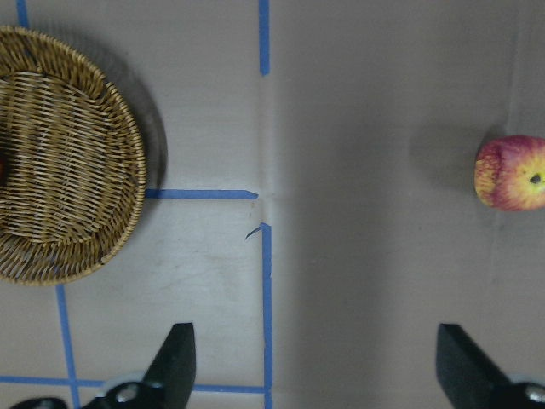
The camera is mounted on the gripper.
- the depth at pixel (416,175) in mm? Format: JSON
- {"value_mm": 408}
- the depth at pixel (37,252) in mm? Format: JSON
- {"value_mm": 423}
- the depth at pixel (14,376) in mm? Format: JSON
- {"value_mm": 484}
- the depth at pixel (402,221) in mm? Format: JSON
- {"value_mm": 419}
